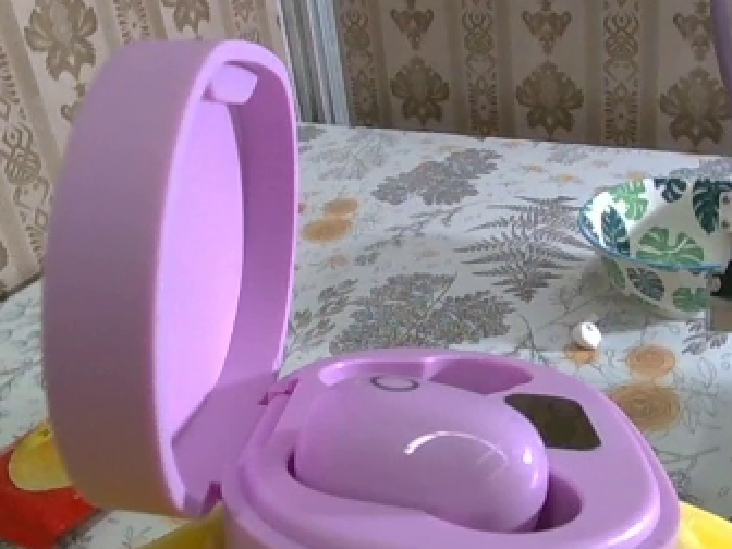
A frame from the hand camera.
When you look at this picture and think about how far things are from the camera, which would you say is nearer, point <541, 190> or the lid at <160, 264>?
A. the lid at <160, 264>
B. point <541, 190>
Answer:
A
For this image, determine the depth of point <57, 408>.
A. 2.2 cm
B. 5.1 cm
C. 3.4 cm
D. 7.8 cm
Answer:
D
I want to know how far point <438, 92> is from the camera.
A. 86.6 cm
B. 53.0 cm
Answer:
A
